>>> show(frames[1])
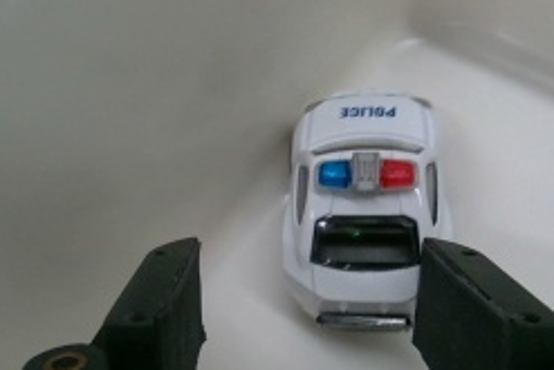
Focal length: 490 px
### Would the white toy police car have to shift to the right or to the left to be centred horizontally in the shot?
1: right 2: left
2: left

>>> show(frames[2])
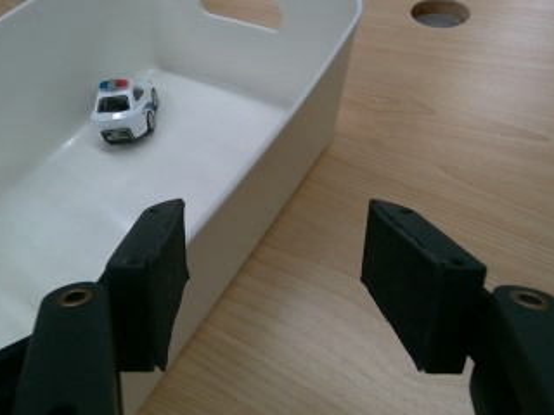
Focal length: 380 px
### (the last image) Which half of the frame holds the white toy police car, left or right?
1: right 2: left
2: left

